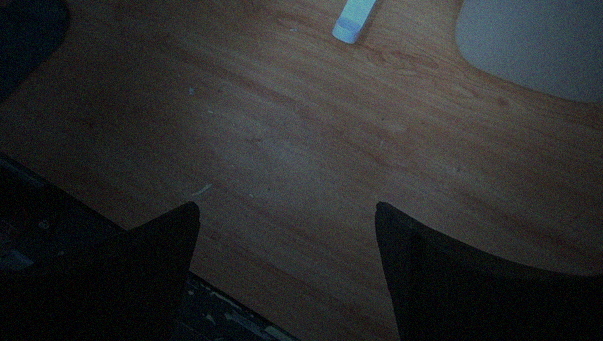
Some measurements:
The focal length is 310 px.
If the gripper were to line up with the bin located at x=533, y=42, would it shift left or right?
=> Right.
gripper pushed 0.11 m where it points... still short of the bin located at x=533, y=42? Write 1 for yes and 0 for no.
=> 1
